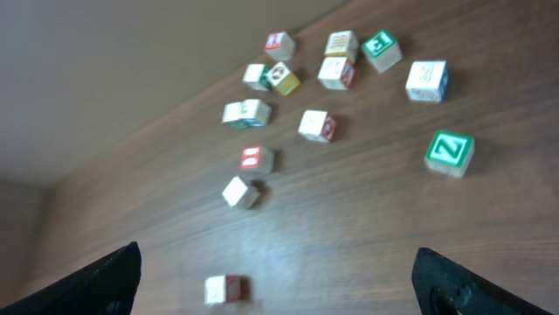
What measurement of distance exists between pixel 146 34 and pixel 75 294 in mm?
457

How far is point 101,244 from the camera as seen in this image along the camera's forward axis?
1.903 ft

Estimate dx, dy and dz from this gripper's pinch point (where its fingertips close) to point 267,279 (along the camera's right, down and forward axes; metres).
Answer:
(-0.011, 0.112, 0.243)

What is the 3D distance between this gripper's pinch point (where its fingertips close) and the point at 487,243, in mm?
229

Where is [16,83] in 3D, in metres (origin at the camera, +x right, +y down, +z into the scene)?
(-0.458, -0.129, 0.493)

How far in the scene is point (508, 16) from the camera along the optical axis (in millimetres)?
283

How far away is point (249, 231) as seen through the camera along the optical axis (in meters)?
0.377

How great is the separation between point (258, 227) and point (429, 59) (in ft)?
0.940

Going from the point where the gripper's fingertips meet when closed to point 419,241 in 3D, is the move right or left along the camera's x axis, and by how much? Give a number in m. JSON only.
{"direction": "right", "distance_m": 0.134}

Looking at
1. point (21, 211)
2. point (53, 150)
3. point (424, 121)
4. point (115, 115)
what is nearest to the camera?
point (424, 121)

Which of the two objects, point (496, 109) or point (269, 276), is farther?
point (269, 276)

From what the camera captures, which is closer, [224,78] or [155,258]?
[155,258]

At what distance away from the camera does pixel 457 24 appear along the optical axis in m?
0.310

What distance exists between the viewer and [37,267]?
2.369ft

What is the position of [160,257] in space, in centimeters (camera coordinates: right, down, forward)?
(-19.1, 16.5, 46.2)

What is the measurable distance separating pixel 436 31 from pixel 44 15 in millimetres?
513

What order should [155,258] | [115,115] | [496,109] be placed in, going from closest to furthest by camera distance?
[496,109]
[155,258]
[115,115]

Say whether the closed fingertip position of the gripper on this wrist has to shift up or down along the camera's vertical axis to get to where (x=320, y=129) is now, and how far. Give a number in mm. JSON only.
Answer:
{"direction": "up", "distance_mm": 66}

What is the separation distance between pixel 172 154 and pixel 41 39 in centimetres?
26.0

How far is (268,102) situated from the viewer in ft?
1.437

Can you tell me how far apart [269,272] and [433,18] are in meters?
0.357

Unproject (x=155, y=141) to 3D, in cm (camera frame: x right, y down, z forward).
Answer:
(-25.6, -3.3, 59.6)

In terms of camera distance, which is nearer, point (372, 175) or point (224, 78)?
point (372, 175)

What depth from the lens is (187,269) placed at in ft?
1.374

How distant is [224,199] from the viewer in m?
0.424

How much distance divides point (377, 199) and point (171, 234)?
1.101ft

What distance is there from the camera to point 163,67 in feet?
1.630
